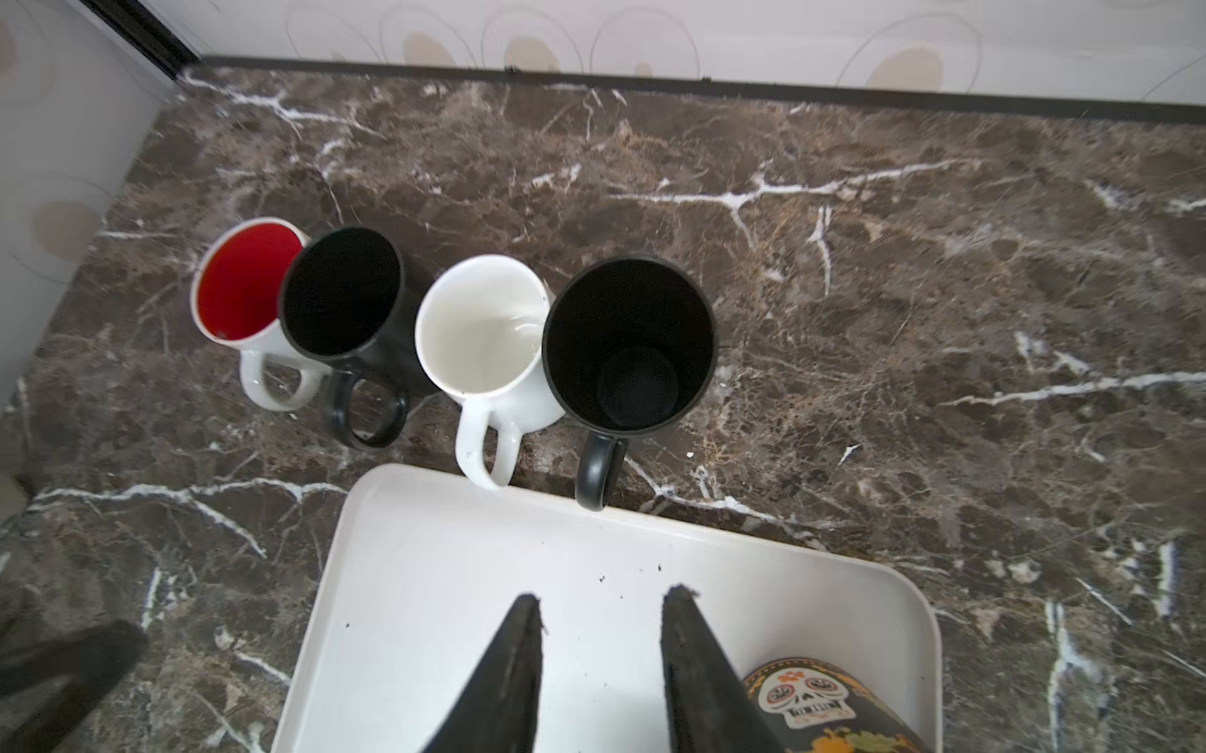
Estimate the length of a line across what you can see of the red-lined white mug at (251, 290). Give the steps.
True size ≈ 12.3 cm
Opposite edges: (240, 223), (273, 410)
Size in pixels = √((273 − 240)² + (410 − 223)²) = 190 px
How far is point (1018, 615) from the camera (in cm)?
24.3
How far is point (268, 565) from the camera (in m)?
0.309
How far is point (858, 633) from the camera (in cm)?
24.8
